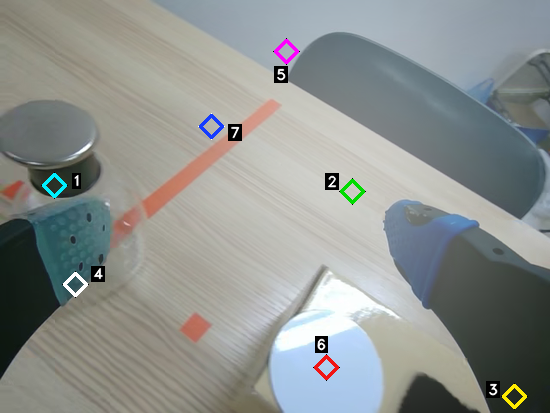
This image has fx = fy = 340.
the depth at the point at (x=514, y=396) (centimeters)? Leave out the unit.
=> 7
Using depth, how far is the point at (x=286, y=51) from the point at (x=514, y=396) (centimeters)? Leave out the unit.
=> 126
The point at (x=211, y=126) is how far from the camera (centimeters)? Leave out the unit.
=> 44
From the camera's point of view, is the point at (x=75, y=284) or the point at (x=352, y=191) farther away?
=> point at (x=352, y=191)
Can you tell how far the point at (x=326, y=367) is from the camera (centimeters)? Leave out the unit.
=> 20
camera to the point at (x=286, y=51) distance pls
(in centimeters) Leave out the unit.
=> 118
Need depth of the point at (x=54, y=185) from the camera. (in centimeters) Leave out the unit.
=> 20
